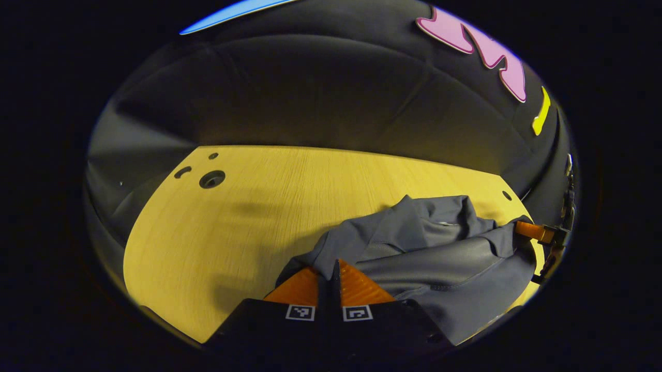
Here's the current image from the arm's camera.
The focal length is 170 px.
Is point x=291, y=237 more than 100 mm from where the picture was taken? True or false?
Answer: true
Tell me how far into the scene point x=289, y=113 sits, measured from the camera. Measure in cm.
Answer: 25.5 cm
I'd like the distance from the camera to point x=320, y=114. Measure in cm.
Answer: 25.9 cm
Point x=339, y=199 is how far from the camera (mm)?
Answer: 232 mm
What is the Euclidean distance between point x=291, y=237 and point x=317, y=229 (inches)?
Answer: 1.3 in
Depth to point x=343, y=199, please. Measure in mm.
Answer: 233 mm
